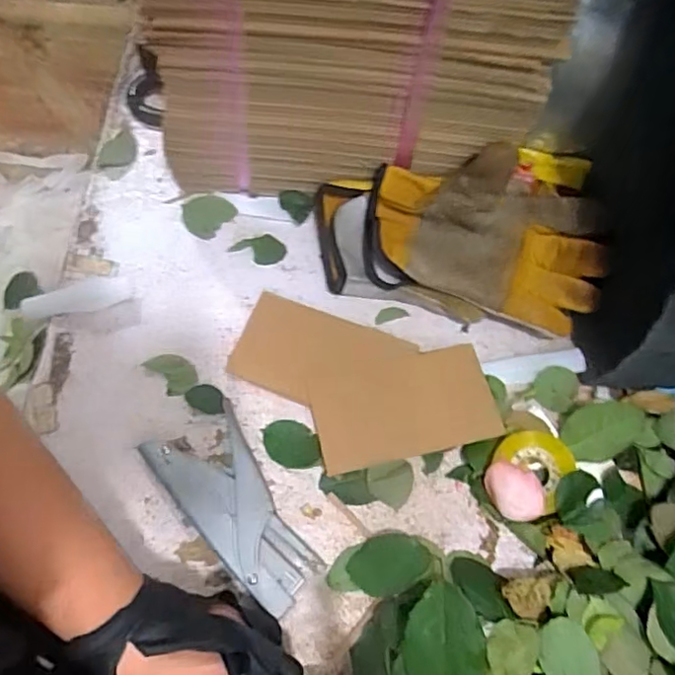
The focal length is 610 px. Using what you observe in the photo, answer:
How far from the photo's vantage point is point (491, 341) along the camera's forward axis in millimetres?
517

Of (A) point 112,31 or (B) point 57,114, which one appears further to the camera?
(B) point 57,114

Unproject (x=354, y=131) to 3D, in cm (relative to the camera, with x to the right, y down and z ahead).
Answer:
(1.4, -16.3, 48.3)

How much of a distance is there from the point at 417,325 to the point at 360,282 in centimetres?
6.1

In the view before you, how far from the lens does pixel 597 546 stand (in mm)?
428

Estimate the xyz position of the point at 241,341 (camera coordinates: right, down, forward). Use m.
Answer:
(-0.079, 0.004, 0.503)

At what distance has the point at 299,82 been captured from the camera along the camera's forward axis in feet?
1.463

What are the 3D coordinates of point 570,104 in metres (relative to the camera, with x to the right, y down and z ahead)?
(0.199, -0.199, 0.520)

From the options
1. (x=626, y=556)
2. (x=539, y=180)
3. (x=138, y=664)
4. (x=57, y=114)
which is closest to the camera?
(x=138, y=664)

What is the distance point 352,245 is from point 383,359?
0.337ft

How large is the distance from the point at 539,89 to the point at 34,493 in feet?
1.350

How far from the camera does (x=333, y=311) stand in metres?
0.519

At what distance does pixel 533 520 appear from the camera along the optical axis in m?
0.436

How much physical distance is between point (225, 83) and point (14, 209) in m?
0.796

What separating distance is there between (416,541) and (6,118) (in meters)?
1.088

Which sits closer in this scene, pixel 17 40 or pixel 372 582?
pixel 372 582

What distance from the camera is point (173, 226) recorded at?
1.821ft

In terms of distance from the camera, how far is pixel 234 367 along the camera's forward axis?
492 millimetres

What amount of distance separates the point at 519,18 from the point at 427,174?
14.4cm

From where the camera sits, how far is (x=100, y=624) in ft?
1.036

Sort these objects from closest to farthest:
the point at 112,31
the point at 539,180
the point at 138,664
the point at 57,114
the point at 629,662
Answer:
the point at 138,664, the point at 629,662, the point at 539,180, the point at 112,31, the point at 57,114

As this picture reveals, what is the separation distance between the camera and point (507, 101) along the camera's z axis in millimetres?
445

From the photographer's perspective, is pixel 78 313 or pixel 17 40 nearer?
pixel 78 313
